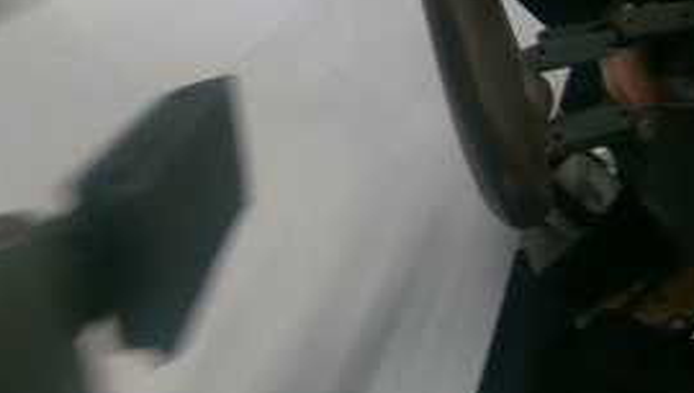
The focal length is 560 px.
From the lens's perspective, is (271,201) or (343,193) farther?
(343,193)

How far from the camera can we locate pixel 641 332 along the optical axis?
35.9cm

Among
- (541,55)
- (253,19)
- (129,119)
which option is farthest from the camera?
(253,19)

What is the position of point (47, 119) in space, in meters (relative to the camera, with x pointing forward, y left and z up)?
(0.241, 0.121, 0.032)

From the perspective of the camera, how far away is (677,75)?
0.211 meters

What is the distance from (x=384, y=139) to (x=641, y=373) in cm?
21.4

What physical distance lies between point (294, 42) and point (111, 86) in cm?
11.2

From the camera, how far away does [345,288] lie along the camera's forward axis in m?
0.276

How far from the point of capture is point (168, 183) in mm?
78

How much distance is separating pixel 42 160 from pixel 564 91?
1.329 feet

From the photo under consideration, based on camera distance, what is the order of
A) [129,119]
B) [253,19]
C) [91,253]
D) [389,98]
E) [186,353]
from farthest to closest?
1. [389,98]
2. [253,19]
3. [129,119]
4. [186,353]
5. [91,253]

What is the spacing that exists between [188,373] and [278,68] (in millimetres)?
170

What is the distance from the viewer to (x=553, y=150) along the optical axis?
0.602ft

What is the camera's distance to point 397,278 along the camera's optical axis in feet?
0.963

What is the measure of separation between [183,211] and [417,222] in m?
0.245

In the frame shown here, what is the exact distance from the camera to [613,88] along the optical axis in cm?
22.8

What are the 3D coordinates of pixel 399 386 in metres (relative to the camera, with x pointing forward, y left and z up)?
(0.266, -0.026, -0.089)

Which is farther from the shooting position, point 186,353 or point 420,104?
point 420,104

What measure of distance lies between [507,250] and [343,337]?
0.137m

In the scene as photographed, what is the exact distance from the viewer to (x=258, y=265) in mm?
258

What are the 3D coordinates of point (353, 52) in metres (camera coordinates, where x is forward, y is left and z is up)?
(0.357, -0.005, 0.093)

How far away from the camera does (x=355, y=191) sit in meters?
0.306
